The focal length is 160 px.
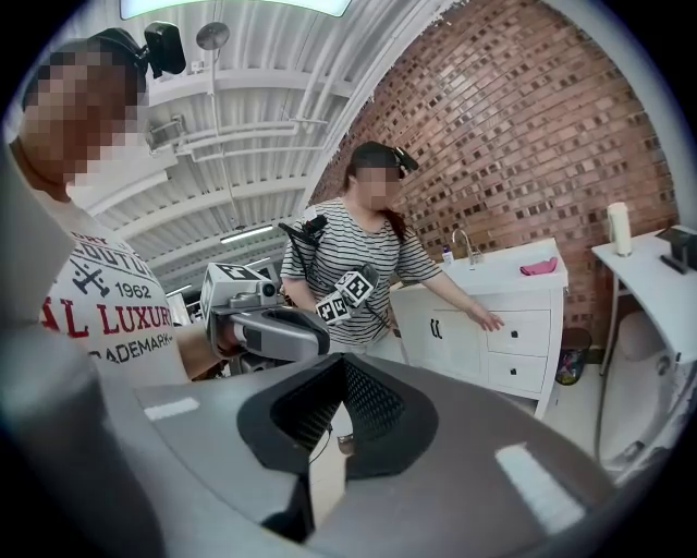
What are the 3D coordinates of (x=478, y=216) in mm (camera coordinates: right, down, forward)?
(879, -376, 908)

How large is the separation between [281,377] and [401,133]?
5.614 feet

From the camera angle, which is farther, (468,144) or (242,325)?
(468,144)

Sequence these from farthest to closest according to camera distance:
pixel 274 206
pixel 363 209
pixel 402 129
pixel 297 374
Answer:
pixel 274 206, pixel 402 129, pixel 363 209, pixel 297 374

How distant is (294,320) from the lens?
17.2 centimetres

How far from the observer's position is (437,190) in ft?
3.606

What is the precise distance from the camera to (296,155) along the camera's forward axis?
2.371m

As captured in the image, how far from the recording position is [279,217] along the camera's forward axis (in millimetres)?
4118

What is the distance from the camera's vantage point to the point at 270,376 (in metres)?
0.064

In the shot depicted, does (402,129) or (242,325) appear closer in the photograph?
(242,325)

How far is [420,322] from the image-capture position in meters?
1.013

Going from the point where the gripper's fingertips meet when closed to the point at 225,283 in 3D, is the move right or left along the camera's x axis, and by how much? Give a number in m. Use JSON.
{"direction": "left", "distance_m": 0.137}

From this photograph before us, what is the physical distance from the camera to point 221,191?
7.311 feet

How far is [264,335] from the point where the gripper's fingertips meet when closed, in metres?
0.075

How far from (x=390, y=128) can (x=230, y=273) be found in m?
1.735

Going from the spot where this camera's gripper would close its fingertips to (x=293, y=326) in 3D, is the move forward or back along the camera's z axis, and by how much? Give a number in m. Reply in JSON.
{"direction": "forward", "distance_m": 0.035}

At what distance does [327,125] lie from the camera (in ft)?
6.131

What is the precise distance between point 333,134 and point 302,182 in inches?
57.46

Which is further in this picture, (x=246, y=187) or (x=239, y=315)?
(x=246, y=187)

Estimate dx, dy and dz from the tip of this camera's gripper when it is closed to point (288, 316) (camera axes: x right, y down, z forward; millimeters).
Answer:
(-61, -2, 72)

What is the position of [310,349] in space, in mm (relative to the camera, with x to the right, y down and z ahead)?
(-31, 64, 128)

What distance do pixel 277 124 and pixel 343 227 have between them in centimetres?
186.2

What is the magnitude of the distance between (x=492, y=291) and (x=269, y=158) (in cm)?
311.5

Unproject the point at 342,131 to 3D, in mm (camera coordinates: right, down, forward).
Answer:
(-67, -1717, 1650)

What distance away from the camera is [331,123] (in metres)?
1.780

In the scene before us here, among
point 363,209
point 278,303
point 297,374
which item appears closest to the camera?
point 297,374

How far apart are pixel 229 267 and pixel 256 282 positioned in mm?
54
